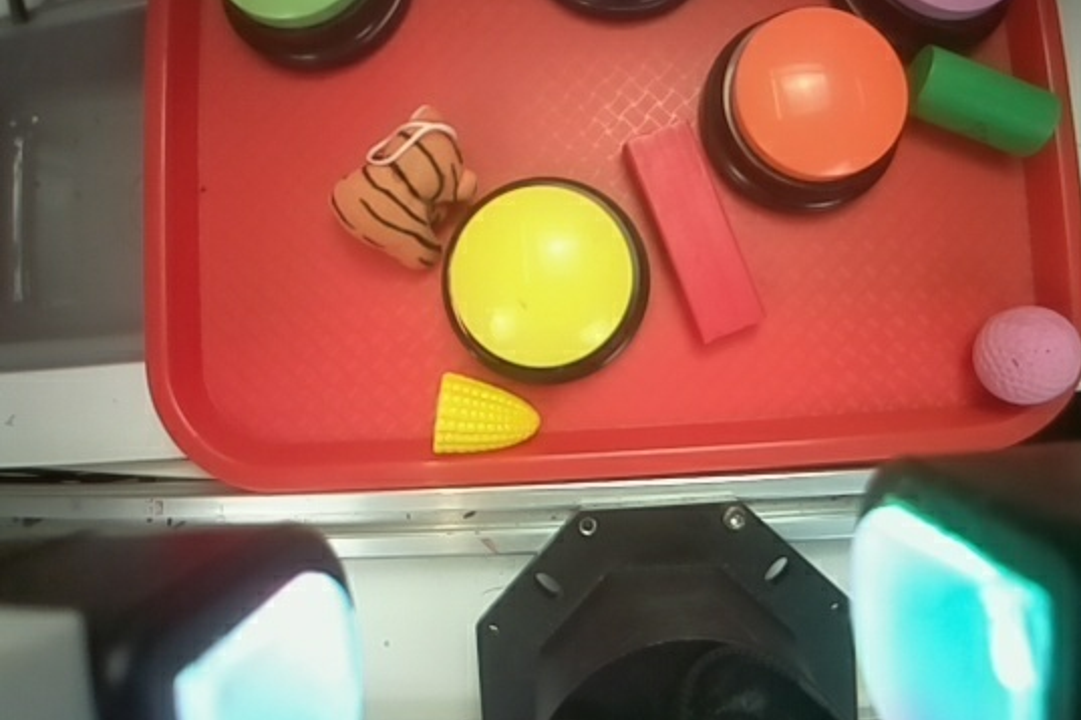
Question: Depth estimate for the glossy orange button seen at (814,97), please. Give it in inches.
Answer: 10.2 in.

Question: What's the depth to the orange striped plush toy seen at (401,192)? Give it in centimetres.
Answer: 25.8 cm.

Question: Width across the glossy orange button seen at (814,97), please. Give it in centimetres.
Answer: 7.5 cm.

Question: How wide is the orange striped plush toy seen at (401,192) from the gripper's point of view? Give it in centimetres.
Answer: 5.2 cm.

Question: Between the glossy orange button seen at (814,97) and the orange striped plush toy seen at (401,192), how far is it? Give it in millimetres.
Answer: 166 mm.

